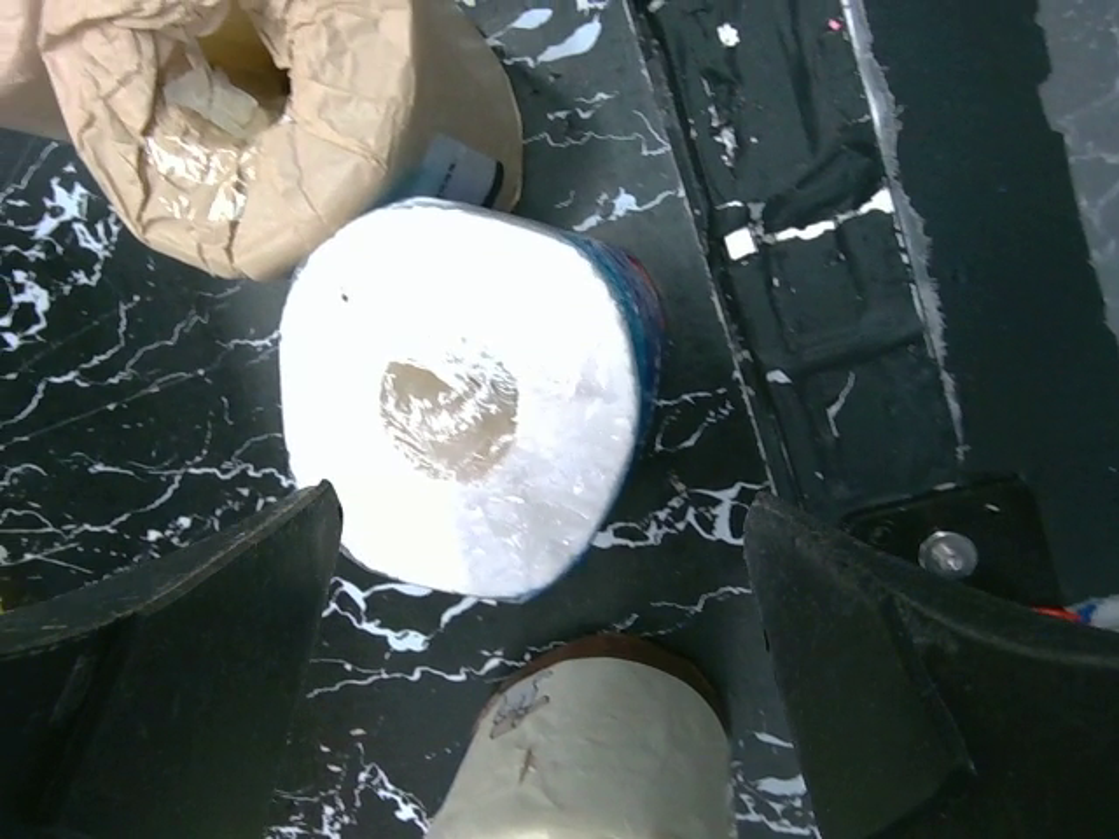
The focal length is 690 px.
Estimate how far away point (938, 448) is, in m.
0.260
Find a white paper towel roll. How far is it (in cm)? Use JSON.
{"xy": [472, 350], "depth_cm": 17.4}
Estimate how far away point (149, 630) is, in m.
0.080
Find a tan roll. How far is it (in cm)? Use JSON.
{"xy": [231, 170], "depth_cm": 18.0}
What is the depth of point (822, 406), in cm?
26.8
